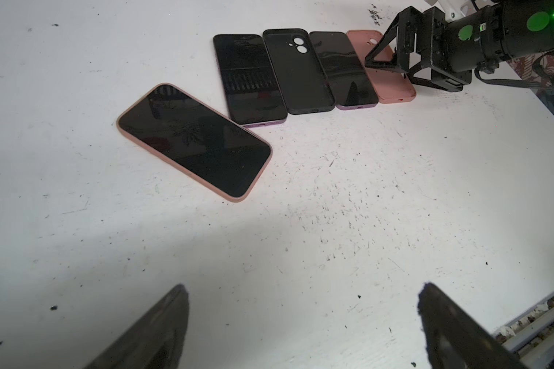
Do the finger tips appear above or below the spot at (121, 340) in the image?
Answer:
above
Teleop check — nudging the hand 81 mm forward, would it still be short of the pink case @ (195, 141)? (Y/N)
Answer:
Y
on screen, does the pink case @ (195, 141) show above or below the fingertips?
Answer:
above
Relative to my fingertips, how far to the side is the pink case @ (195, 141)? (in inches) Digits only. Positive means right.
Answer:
-4.4
